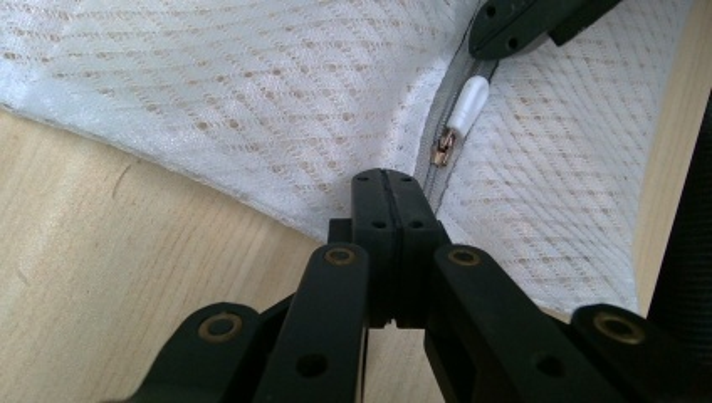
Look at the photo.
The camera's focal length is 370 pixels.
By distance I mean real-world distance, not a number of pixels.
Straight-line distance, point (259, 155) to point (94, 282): 5.1 centimetres.
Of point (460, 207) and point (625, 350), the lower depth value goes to point (625, 350).
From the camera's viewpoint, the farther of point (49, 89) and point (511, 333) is point (49, 89).
